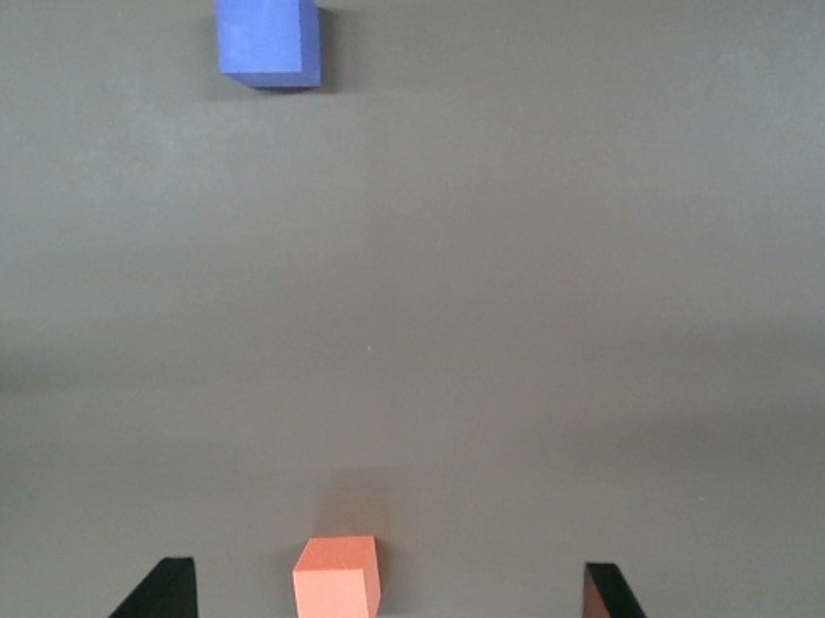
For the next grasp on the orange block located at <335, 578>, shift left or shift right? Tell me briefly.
Left, that's it.
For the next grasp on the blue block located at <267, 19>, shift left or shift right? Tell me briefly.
Left, that's it.
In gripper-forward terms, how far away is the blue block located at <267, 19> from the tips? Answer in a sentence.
It's 32.5 centimeters.
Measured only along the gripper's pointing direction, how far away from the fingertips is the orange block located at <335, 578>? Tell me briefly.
Around 36.3 centimeters to go.
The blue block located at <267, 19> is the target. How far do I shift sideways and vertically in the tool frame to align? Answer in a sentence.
Move 10.6 centimeters left and 24.5 centimeters up.
